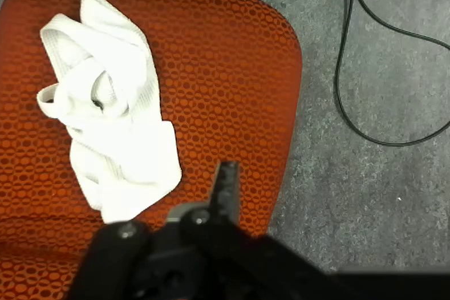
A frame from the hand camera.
**Is the breadth of the crumpled white cloth towel at 136,149 smaller than 0.12 m? True or false?**
False.

**Length of the crumpled white cloth towel at 136,149 (longest side)? Roughly is fine.**
0.33 m.

